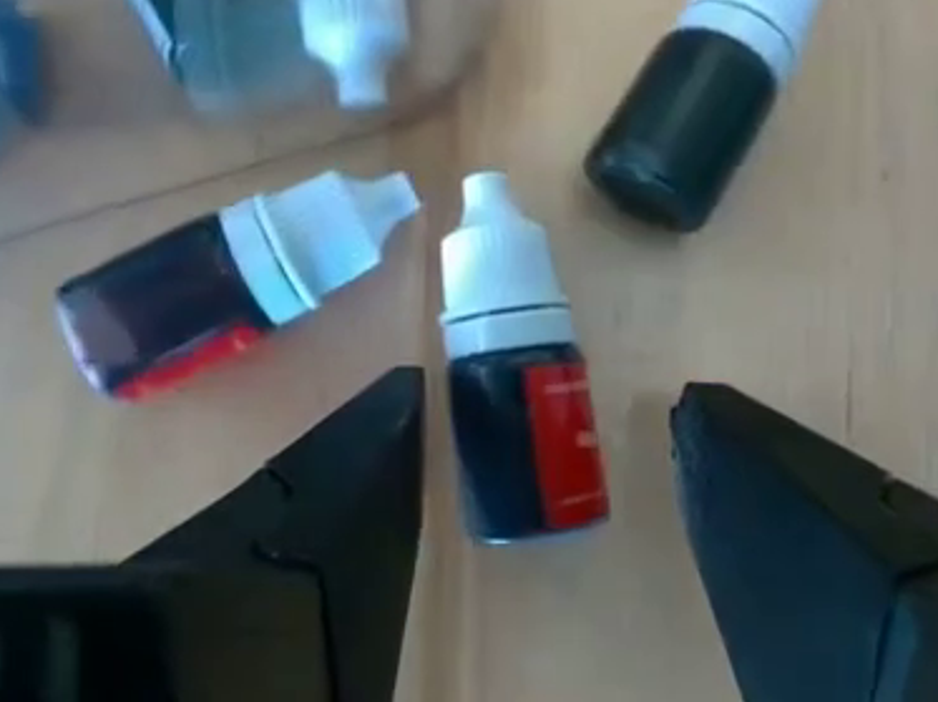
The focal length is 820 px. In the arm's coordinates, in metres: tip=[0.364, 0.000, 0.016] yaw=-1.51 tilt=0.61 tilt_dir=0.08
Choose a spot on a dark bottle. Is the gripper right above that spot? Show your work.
Dark bottle: pixel (692, 104)
Where the gripper would land: (557, 409)
Error right in the picture ≈ 0.019 m
Error up in the picture ≈ 0.040 m
Picture right, in the arm's axes = (cos(yaw), sin(yaw)) = (cos(-1.51), sin(-1.51)) = (0.061, -0.998)
Picture up, in the arm's axes = (-sin(yaw), cos(yaw)) = (0.998, 0.061)
Move = error right * picture right + error up * picture up = 0.019 * (0.061, -0.998) + 0.040 * (0.998, 0.061) = (0.041, -0.017) m
New position = tip + move = (0.364, 0.000) + (0.041, -0.017) = (0.405, -0.017) m
Distance to move = sqrt(0.041^2 + (-0.017)^2) = 0.044 m
Lined up (within 0.02 m)? 0.044 >= 0.02, so no
